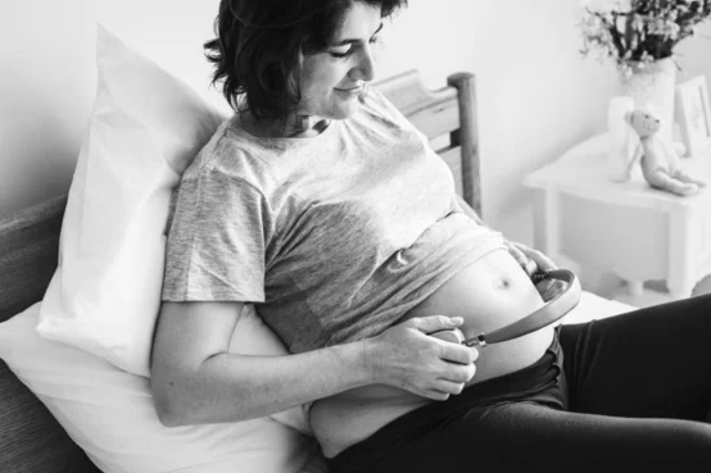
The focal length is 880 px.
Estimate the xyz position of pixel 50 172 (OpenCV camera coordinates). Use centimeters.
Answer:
(-47, -10, 135)

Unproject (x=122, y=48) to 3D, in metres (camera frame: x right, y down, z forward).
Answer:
(-0.34, -0.28, 1.30)

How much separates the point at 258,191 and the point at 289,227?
0.07 meters

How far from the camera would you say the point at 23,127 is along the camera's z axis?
4.28ft

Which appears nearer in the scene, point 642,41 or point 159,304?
point 159,304

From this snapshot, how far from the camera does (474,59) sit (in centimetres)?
221

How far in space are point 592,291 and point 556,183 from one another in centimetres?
51

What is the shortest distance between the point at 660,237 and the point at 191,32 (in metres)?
1.22

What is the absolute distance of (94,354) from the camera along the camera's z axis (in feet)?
3.83

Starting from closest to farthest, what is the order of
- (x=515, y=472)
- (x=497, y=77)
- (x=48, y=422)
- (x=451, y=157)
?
(x=515, y=472) → (x=48, y=422) → (x=451, y=157) → (x=497, y=77)

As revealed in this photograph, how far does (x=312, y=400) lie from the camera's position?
3.88ft

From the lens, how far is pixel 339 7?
3.80ft

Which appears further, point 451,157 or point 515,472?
point 451,157

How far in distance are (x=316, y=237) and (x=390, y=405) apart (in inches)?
9.9

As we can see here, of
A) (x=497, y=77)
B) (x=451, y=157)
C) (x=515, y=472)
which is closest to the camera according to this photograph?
(x=515, y=472)

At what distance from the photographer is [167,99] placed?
131 cm

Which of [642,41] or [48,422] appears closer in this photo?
[48,422]

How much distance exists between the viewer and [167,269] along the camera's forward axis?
1146mm

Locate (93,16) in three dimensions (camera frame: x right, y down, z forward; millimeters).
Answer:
(-411, -346, 1377)

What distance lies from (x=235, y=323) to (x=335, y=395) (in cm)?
20

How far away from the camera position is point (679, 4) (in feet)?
6.70

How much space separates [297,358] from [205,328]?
4.9 inches

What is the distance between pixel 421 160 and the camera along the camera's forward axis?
4.56 feet
